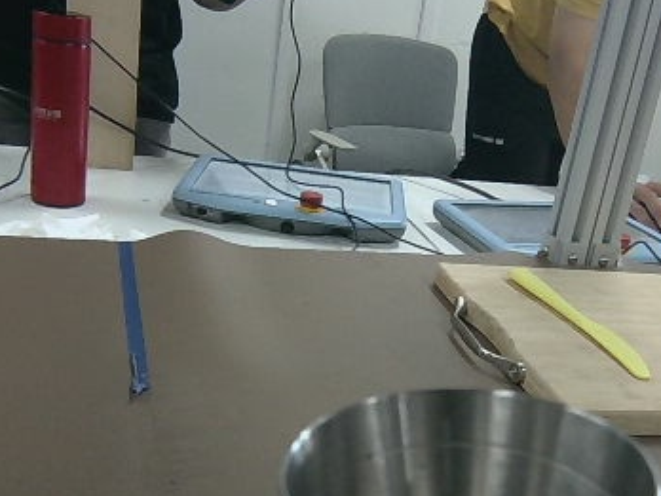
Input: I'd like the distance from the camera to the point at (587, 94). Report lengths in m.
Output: 0.736m
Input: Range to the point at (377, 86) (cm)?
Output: 247.4cm
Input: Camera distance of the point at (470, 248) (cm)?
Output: 115.4cm
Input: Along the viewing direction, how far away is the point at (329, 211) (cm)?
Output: 110.6cm
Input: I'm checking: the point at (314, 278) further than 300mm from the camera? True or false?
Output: true
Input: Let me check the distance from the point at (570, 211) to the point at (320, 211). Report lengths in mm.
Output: 408mm
